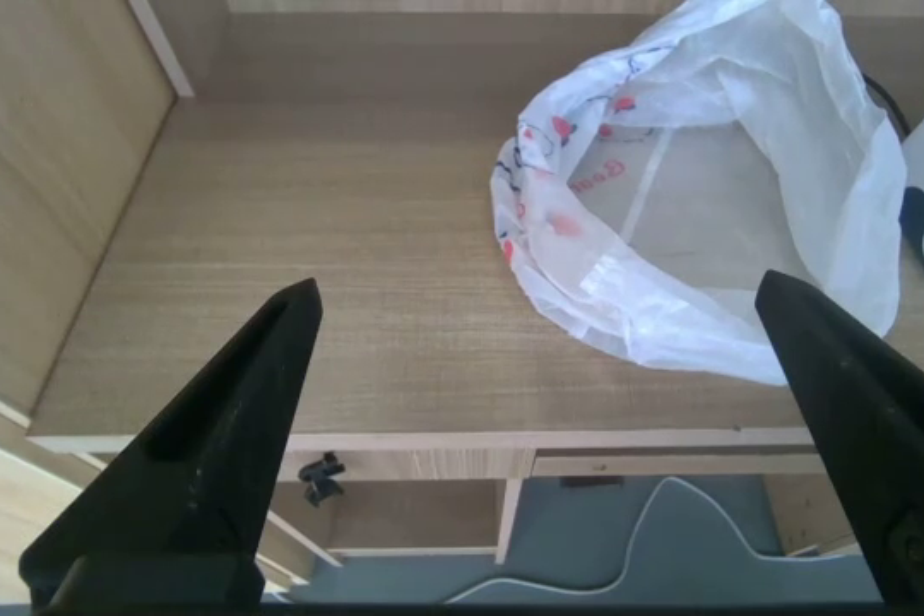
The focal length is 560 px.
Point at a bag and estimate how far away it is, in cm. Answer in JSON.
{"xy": [688, 189], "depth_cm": 44.9}
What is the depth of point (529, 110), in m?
0.42
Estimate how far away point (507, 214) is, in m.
0.40
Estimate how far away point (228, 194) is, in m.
0.43
